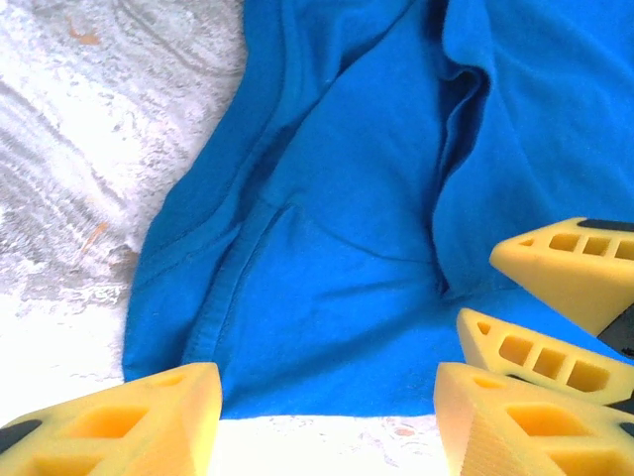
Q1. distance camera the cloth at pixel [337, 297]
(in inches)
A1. About 7.0 inches.

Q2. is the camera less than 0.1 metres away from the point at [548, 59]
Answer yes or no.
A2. No.

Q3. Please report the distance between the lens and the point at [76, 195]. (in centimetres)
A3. About 13.5 centimetres.

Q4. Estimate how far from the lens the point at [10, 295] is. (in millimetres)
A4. About 128 millimetres.

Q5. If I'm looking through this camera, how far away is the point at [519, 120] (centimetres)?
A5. About 22.2 centimetres.

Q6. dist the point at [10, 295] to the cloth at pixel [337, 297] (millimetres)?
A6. About 121 millimetres.

